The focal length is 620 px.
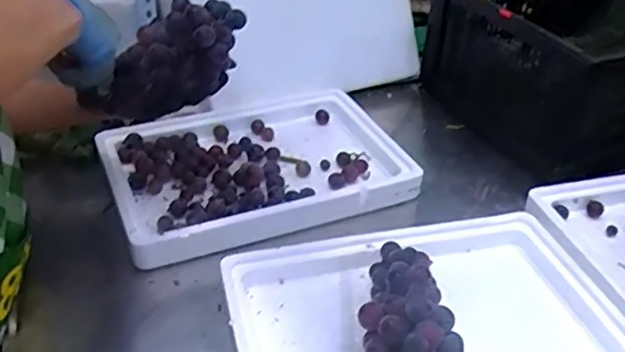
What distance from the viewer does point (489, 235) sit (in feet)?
2.88

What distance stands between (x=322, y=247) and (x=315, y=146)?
0.31 metres

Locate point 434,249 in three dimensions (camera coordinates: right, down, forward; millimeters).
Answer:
(170, 102, 867)

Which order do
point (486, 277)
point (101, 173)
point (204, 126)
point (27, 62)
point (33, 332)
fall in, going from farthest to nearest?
point (204, 126) → point (101, 173) → point (486, 277) → point (33, 332) → point (27, 62)

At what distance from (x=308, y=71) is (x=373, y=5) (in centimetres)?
18.4

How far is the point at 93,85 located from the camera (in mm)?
671

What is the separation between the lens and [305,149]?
1.09 meters

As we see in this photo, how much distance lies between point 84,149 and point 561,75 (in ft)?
2.52

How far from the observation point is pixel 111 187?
0.94 metres

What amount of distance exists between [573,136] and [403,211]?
0.31m

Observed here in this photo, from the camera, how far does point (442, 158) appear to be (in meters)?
1.12

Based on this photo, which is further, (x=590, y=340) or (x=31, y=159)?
(x=31, y=159)

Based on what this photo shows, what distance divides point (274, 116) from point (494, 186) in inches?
16.35

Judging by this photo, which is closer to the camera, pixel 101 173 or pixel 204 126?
pixel 101 173

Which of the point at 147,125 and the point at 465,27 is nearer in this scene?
the point at 147,125

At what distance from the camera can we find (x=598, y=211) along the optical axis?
944 mm

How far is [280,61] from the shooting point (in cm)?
118.2

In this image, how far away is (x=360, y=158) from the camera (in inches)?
40.99

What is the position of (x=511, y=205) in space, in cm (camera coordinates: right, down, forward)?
(31.7, 4.7, 99.1)

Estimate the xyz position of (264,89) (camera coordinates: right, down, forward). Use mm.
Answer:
(-90, -163, 1175)

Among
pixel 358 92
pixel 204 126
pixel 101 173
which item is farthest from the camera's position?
pixel 358 92

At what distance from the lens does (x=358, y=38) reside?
4.045 ft

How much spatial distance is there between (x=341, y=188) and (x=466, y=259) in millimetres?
222
